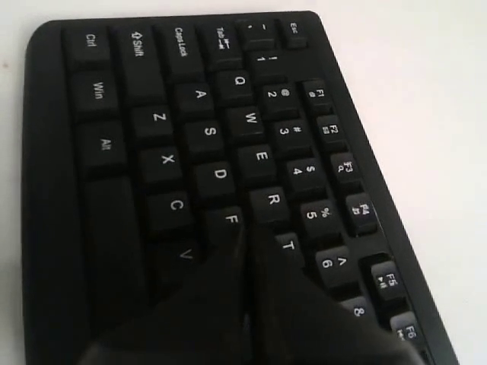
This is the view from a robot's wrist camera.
[request] Guess how far the keyboard located at (178, 131) is from the lens. Reply in plain English.
[reply] The scene depth at the keyboard located at (178, 131) is 15.4 cm.
[request] Does the ray from the fingers go within 3 cm of the keyboard located at (178, 131)? Reply YES or NO.
[reply] NO
